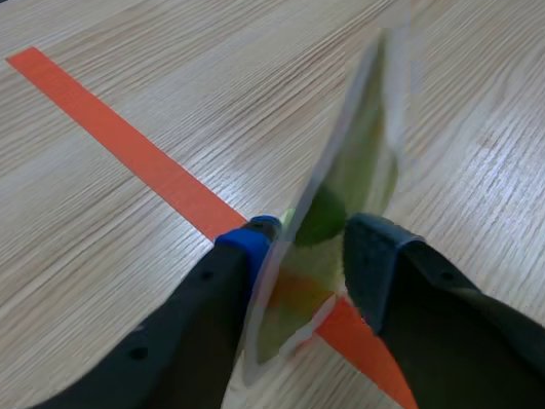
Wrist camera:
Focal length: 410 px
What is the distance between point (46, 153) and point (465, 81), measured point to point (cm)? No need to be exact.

Approximately 26 centimetres.

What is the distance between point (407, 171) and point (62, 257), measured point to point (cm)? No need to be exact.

Approximately 18 centimetres.

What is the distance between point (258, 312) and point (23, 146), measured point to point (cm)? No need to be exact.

Approximately 18 centimetres.

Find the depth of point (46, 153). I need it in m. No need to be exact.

Approximately 0.22 metres.

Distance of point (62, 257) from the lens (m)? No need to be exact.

Approximately 0.19 metres.

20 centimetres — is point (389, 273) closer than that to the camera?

Yes.

